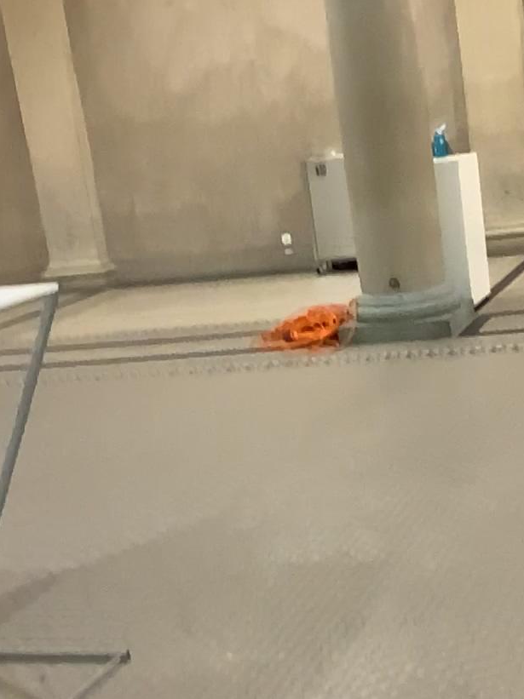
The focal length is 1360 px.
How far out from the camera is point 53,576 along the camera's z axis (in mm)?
4660

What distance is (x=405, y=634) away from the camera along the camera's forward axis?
375cm

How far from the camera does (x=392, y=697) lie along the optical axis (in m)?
3.35

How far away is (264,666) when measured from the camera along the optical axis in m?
3.67

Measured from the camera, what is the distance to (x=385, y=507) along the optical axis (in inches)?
191
